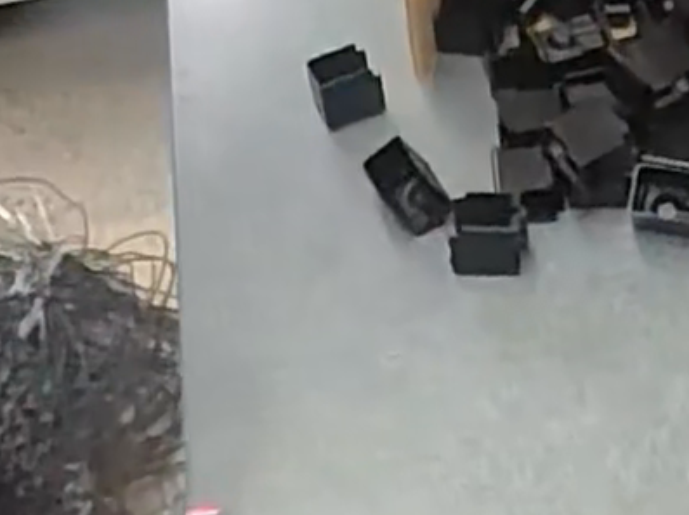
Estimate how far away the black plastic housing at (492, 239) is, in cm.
59.2
